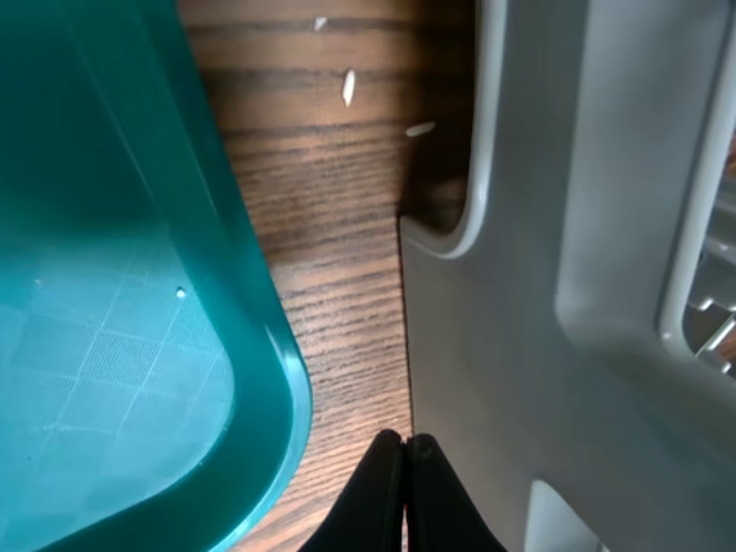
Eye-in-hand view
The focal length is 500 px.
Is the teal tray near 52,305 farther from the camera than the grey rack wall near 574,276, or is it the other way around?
The teal tray is the more distant one.
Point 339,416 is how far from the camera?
About 144 millimetres from the camera.
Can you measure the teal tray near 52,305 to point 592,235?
approx 101 millimetres
